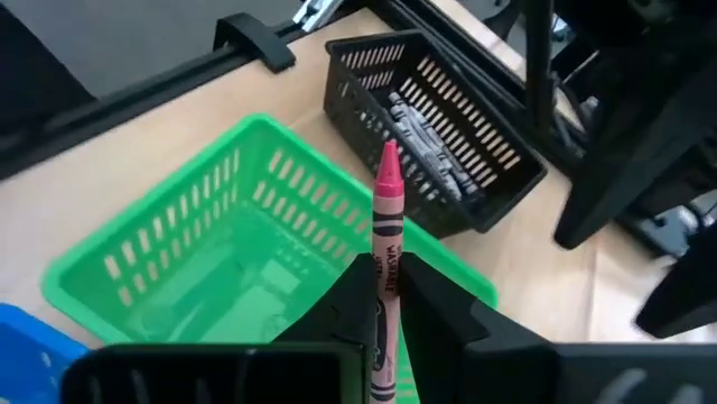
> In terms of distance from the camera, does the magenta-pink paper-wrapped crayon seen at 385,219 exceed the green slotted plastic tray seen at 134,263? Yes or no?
No
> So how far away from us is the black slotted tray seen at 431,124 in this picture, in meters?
It's 0.315m away.
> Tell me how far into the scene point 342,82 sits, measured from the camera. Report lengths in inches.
9.5in or so.
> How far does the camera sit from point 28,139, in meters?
It's about 0.175m away.
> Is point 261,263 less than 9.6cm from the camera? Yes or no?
No
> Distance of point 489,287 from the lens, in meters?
Close to 0.182m.
